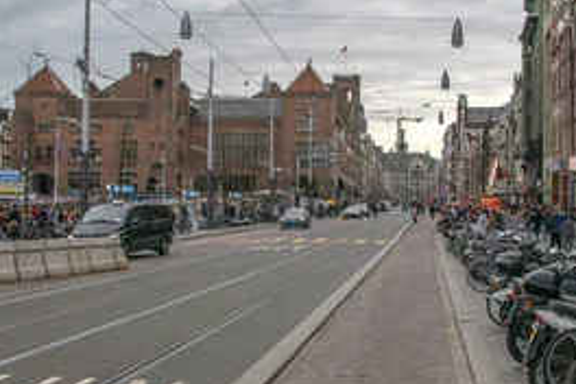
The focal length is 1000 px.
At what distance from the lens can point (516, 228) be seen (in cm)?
3152

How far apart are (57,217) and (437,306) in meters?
36.6

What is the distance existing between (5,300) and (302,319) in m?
6.39

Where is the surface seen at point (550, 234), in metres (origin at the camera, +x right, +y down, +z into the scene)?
(9.03, 1.46, 34.14)

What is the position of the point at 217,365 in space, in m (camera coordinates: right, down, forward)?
(-0.77, 1.90, 11.06)

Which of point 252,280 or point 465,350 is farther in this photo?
point 252,280

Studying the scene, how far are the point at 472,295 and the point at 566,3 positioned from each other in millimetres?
53149

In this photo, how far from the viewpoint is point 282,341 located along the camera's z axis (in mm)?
12801

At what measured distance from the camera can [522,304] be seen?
1148 cm

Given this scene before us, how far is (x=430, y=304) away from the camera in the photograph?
18447 millimetres

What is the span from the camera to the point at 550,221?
3677 centimetres

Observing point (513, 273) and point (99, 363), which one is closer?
point (99, 363)

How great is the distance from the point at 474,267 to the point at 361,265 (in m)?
8.58

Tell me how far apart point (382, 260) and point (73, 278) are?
36.1ft

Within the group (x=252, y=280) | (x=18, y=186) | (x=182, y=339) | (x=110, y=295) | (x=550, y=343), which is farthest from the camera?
(x=18, y=186)

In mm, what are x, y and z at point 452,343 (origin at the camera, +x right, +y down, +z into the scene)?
(2183, 2006, 13237)

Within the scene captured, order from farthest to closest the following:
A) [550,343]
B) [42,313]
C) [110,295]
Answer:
[110,295]
[42,313]
[550,343]

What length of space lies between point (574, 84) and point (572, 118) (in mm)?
2587

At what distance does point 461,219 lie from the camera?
44.7 meters

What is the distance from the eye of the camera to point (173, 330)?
14.0 meters

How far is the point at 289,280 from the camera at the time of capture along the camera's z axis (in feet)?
76.4

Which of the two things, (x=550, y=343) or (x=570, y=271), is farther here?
(x=570, y=271)

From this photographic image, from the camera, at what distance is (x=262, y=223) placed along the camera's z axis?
80.1 m
